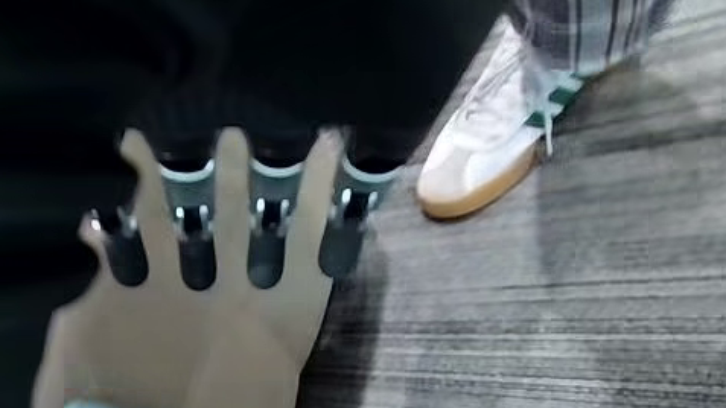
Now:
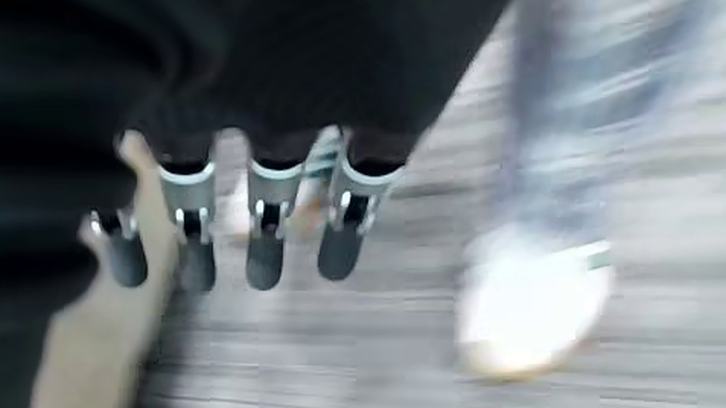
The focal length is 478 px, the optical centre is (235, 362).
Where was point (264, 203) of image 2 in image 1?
on the gripper
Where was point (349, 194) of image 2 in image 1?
on the gripper
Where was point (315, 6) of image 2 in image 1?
on the gripper
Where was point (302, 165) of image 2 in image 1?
on the gripper
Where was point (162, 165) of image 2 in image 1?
on the gripper
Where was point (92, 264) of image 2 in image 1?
on the gripper
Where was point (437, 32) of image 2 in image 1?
on the gripper
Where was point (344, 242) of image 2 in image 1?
on the gripper
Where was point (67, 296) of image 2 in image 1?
on the gripper
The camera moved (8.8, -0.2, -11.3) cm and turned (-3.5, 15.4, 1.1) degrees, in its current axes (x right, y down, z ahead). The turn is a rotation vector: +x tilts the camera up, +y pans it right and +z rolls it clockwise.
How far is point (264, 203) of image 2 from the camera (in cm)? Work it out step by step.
In image 1: it moves with the camera, so can't triangulate
Depth by eye ~ 16.1 cm
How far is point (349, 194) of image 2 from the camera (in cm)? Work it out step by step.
In image 1: it moves with the camera, so can't triangulate
Depth by eye ~ 13.5 cm
